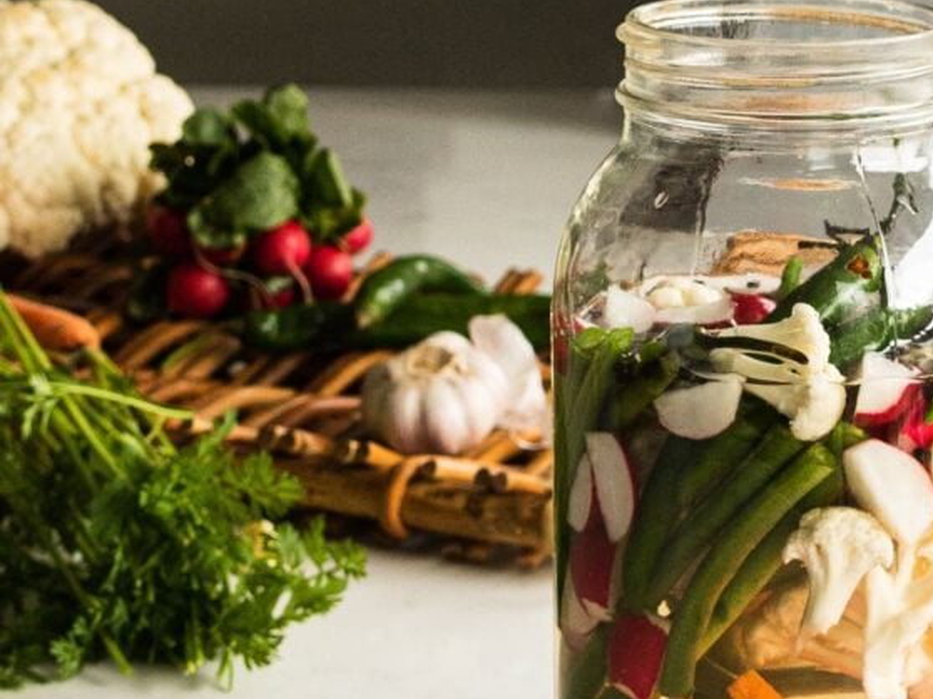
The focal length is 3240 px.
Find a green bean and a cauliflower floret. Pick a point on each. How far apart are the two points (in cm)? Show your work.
Green bean: at (733, 561), depth ≈ 72.1 cm
Cauliflower floret: at (788, 370), depth ≈ 71.5 cm
Offset in the image plane ≈ 4.4 cm
Depth offset = 72.1 - 71.5 = 0.6 cm
Total distance = √(offset in the image plane² + depth offset²) = √(4.4² + 0.6²) = 4.4 cm
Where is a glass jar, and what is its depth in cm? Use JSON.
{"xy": [788, 514], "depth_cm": 71.8}
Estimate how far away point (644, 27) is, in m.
0.73
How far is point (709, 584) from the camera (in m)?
0.72
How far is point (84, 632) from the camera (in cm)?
95.7
